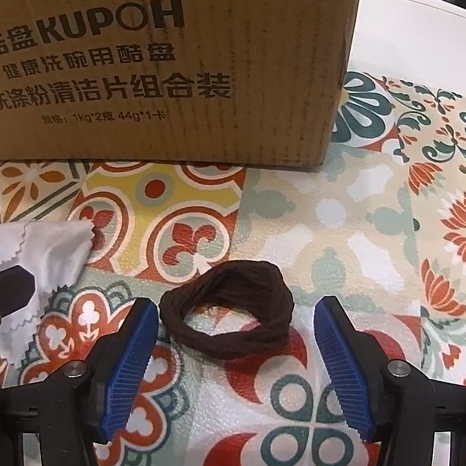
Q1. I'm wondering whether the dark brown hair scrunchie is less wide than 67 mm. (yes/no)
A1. Yes.

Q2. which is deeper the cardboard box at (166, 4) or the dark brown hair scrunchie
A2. Looks like the dark brown hair scrunchie.

